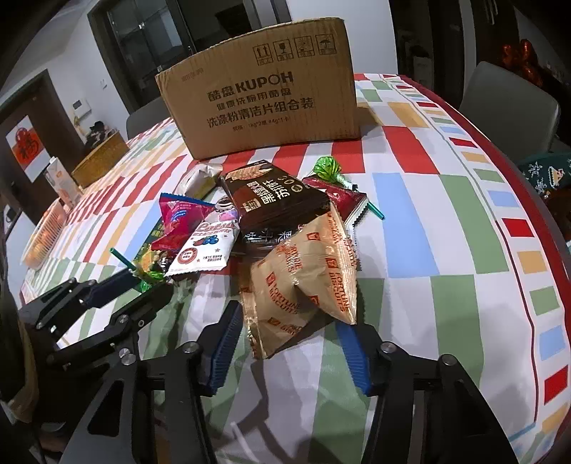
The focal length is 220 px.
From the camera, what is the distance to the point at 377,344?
78 millimetres

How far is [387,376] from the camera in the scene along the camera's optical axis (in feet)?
0.207

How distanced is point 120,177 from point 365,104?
0.569m

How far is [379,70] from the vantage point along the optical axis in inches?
37.76

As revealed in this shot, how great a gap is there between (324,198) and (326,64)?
0.496 ft

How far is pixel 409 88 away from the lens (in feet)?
1.196

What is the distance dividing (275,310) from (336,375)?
0.051 m

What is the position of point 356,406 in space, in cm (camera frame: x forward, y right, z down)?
(8.9, 3.6, 8.4)

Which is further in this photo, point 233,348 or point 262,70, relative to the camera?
point 262,70

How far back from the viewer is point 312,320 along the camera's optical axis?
0.127 m

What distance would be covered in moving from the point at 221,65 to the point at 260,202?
17.9 cm

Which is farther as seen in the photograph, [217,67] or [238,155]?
[238,155]

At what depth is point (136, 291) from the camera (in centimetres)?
17.4

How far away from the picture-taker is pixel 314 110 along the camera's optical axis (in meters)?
0.213

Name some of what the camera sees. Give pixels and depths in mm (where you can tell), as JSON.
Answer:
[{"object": "woven basket", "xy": [102, 157]}, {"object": "tan fortune biscuit pack", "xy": [303, 286], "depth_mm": 94}]

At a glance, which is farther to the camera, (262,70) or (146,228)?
(146,228)

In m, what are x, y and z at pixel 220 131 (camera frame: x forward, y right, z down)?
(0.249, -0.088, -0.149)

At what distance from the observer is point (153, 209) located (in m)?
0.254
